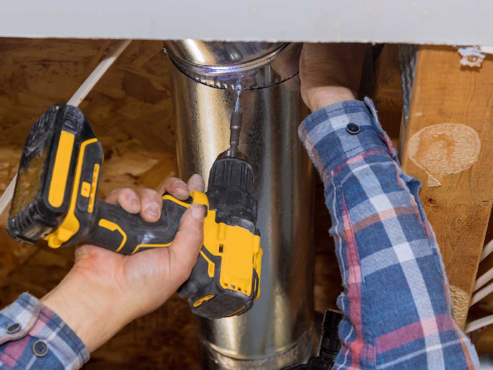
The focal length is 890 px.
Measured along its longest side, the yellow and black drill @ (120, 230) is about 7.9 inches.
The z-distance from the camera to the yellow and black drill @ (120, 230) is 27.2 inches.
